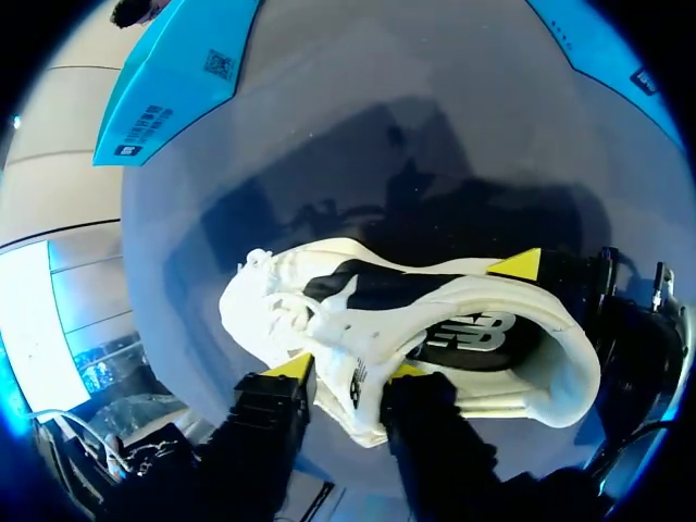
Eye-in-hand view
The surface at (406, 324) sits 9.1 cm from the camera.
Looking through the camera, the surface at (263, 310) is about 15.7 cm away.
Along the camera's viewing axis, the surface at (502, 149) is 13.4 cm out.
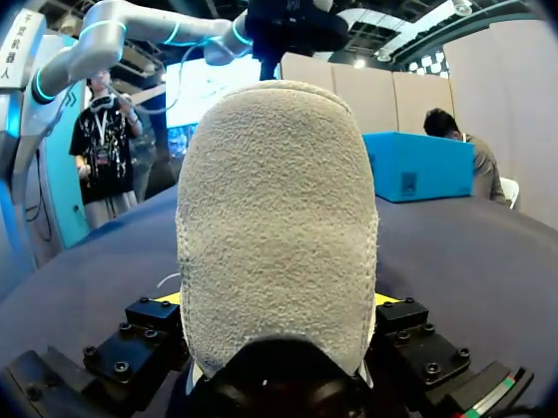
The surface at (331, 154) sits 6.5 cm from the camera.
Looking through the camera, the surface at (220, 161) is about 6.5 cm away.
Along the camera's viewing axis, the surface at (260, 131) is 6.5 cm out.
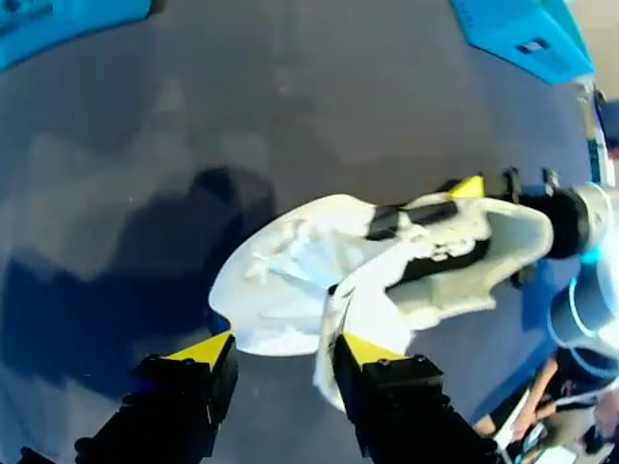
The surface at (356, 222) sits 19.5 cm from the camera.
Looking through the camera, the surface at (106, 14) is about 14.2 cm away.
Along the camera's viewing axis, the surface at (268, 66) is 21.7 cm out.
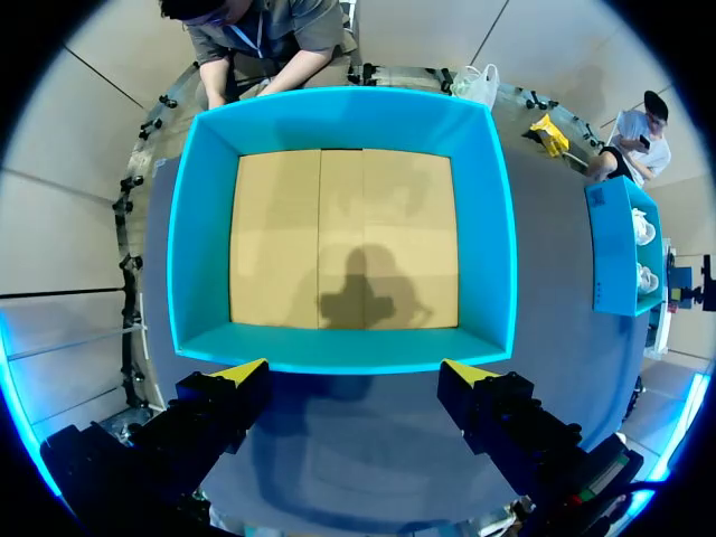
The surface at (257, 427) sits 34.1 cm from the camera.
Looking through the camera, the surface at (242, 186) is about 33.6 cm away.
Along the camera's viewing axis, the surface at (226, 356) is 20.3 cm out.
